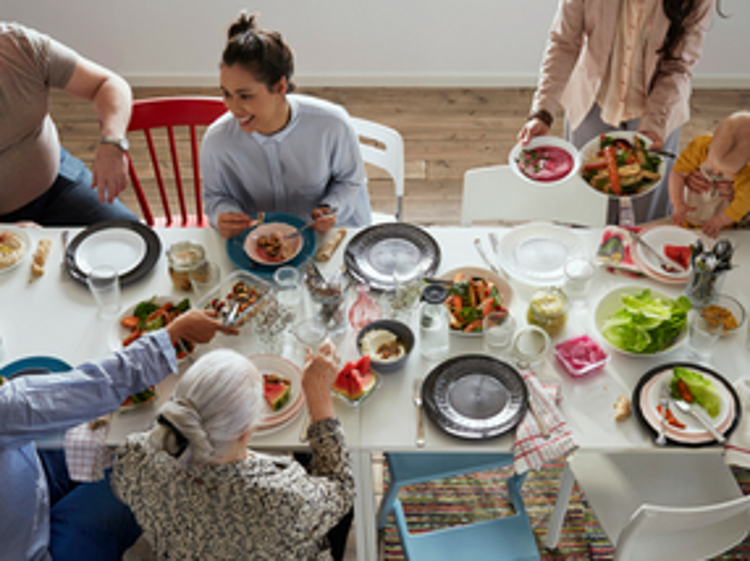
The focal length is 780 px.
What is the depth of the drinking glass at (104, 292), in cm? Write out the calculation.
Endpoints: (94, 268), (115, 318)
True span ≈ 15.7 cm
Span in the image = √((115 - 94)² + (318 - 268)²) = 54 px
Depth = focal length × true span / span in the image = 780 × 15.7 / 54 = 226.8 cm
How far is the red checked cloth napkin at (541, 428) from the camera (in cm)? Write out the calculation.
Endpoints: (528, 370), (518, 474)
True span ≈ 26.4 cm
Span in the image = √((528 - 518)² + (474 - 370)²) = 104 px
Depth = focal length × true span / span in the image = 780 × 26.4 / 104 = 198.0 cm
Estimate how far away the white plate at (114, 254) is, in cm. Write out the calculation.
Endpoints: (74, 250), (145, 252)
True span ≈ 22.5 cm
Span in the image = √((145 - 74)² + (252 - 250)²) = 71 px
Depth = focal length × true span / span in the image = 780 × 22.5 / 71 = 247.2 cm
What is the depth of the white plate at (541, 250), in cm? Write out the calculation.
Endpoints: (498, 253), (584, 253)
True span ≈ 27.0 cm
Span in the image = 584 - 498 = 86 px
Depth = focal length × true span / span in the image = 780 × 27.0 / 86 = 244.9 cm
